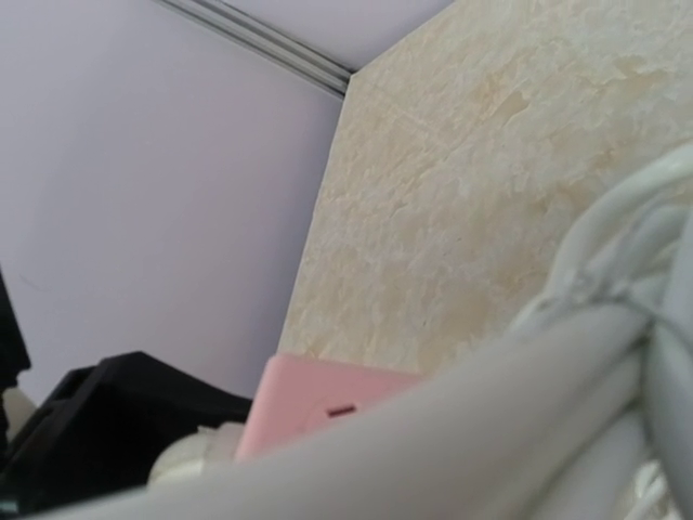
Guess how far pixel [589, 167] is from the lens. Use millimeters. A rough figure will do. Say it as you would aloud.
=> Three hundred forty-three millimetres.
For this image, determine the depth of pixel [657, 129]. Use millimeters. A rough figure will do. Say it as you would aloud.
=> Three hundred four millimetres.
depth from camera for pixel [243, 391]
Use millimeters. A rough figure will do. Say it as you would aloud.
=> Six hundred seventy-seven millimetres.
Camera distance of pixel [292, 429] in millimeters? A rough figure will do. Say it as you would aloud.
=> One hundred twenty-four millimetres.
